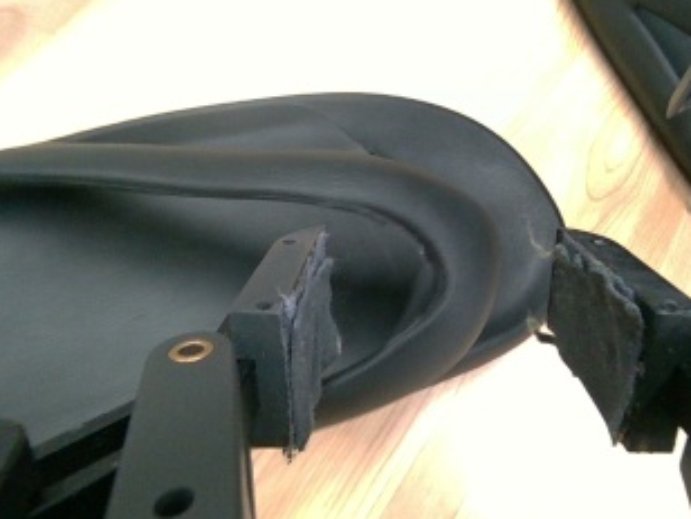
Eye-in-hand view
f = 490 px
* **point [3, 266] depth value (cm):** 14.9
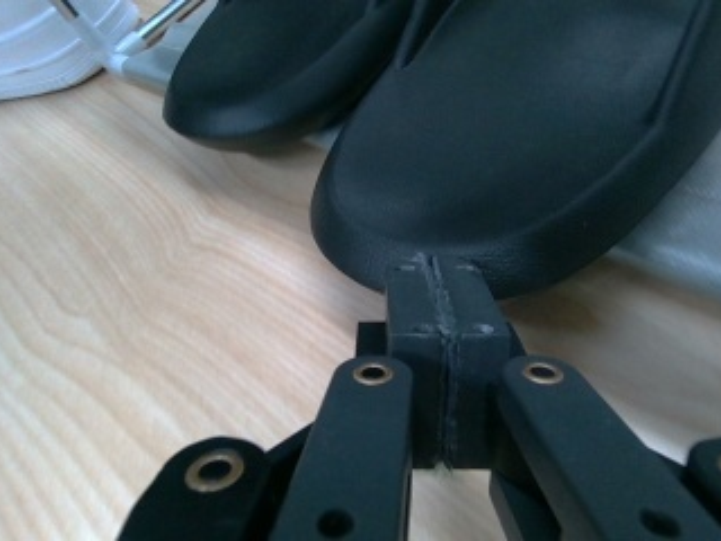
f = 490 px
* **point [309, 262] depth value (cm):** 17.2
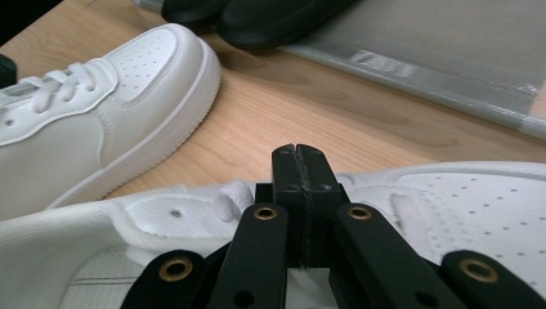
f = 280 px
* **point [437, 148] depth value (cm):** 18.0
